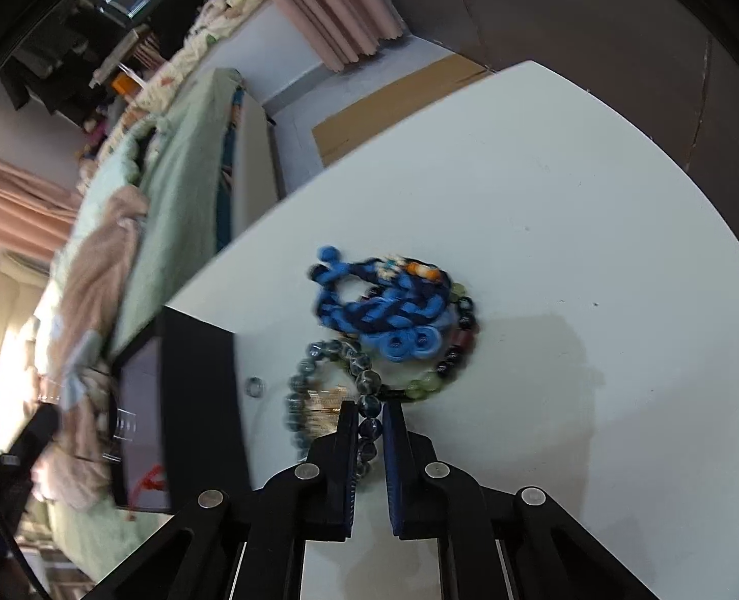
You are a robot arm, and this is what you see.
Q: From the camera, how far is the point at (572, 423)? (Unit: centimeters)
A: 9.2
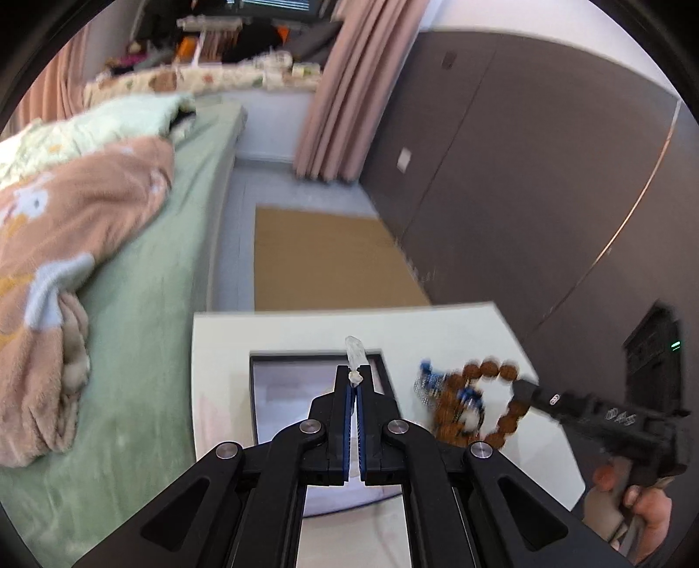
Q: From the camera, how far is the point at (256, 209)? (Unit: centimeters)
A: 117.4
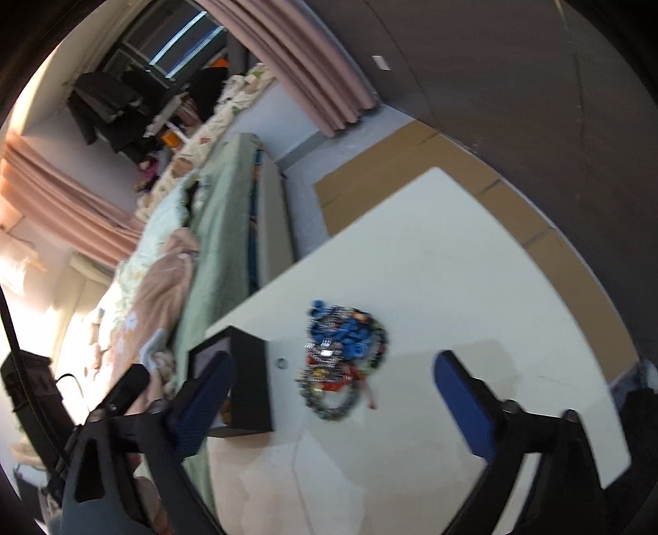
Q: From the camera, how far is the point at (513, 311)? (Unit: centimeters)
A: 15.8
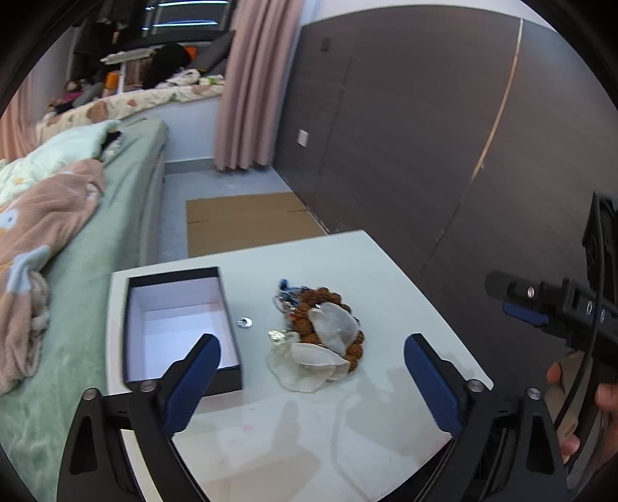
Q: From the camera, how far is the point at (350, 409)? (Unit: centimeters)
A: 21.0
